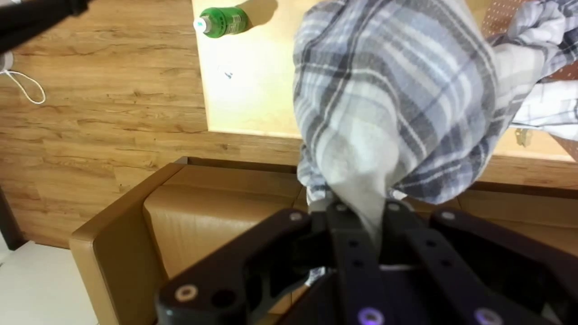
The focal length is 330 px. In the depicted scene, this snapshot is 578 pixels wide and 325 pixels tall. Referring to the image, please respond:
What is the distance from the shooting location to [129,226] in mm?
1225

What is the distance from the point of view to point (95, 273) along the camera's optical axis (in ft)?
3.680

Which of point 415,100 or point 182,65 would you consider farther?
point 182,65

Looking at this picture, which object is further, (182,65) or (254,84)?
(182,65)

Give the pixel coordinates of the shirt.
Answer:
[406,81]

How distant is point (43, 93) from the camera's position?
5.740 feet

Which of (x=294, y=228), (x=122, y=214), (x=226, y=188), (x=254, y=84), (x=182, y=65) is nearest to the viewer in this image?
(x=294, y=228)

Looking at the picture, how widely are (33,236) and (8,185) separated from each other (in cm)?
40.1

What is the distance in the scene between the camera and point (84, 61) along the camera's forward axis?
160.7 centimetres

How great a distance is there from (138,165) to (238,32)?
1.202 m

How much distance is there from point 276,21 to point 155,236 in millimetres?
950

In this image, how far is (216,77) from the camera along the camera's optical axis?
97.2 centimetres

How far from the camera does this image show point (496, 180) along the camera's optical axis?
1.337 m

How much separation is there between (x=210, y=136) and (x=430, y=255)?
1.574 metres

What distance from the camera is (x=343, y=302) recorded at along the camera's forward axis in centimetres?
7.3

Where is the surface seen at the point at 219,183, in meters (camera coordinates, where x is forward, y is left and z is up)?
(1.374, 0.296, -0.081)

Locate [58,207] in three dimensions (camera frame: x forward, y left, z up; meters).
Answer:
(2.104, 1.479, -0.280)

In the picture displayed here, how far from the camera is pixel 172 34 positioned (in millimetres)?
1435
